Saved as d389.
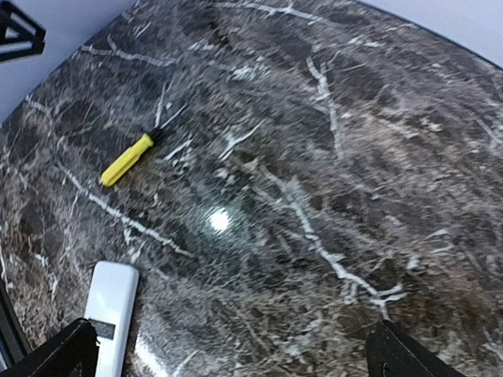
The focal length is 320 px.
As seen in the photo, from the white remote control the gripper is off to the right.
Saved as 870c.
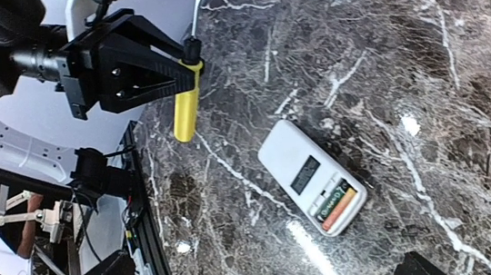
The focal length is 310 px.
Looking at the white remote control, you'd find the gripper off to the left in this shot.
